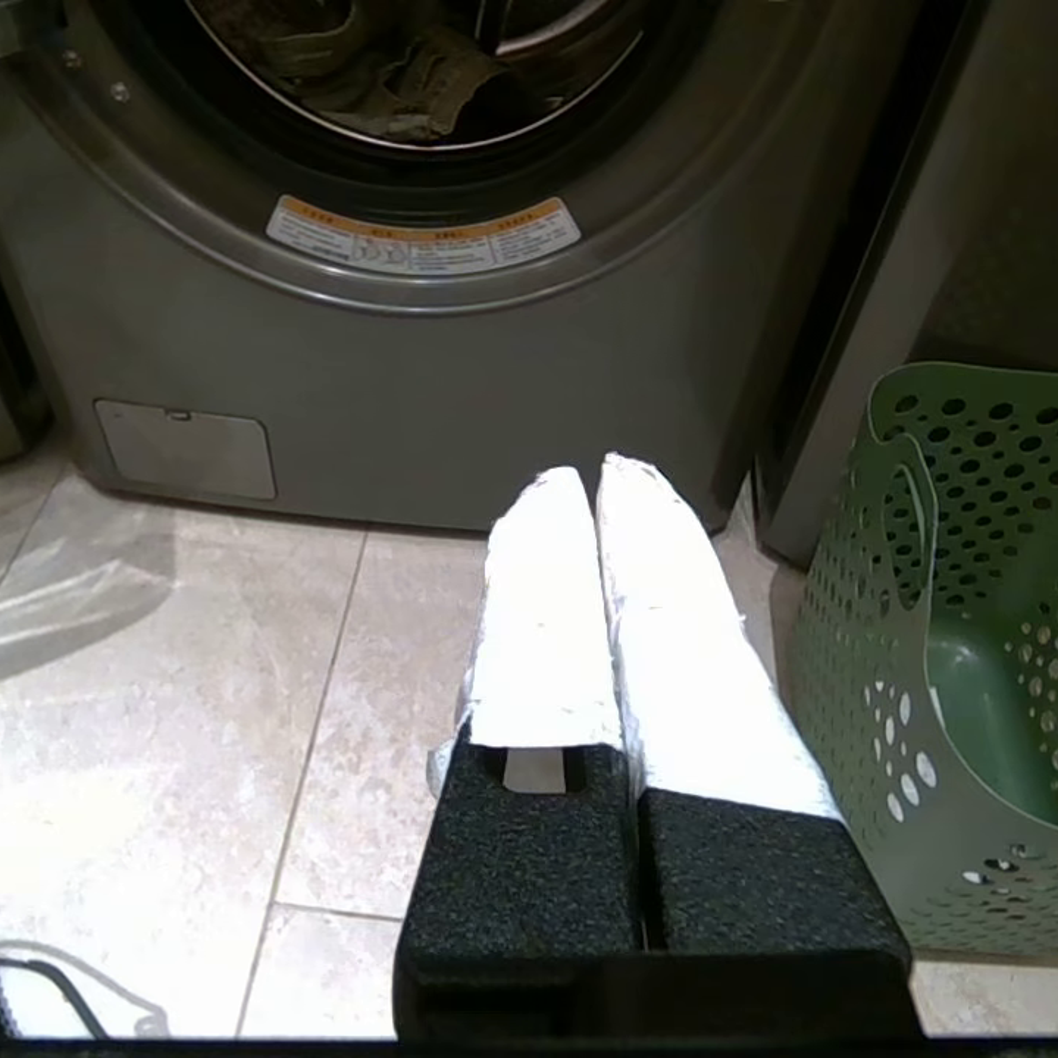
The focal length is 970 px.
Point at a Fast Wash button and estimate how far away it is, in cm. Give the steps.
Pixel: (473, 247)
Edges: (268, 235), (581, 237)
Span in pixels = sqrt((581 - 268)^2 + (237 - 235)^2) = 313 px
Physical span: about 23.6 cm
Depth = focal length * physical span / span in pixels = 970 * 23.6 / 313 = 73.1 cm
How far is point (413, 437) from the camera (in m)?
0.874
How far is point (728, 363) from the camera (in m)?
0.803
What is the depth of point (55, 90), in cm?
65.5
